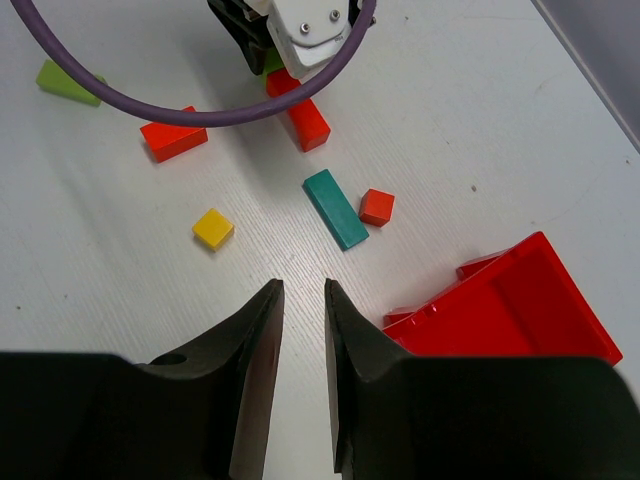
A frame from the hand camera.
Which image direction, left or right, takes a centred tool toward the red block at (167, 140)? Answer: Left.
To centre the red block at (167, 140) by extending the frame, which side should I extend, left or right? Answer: Left.
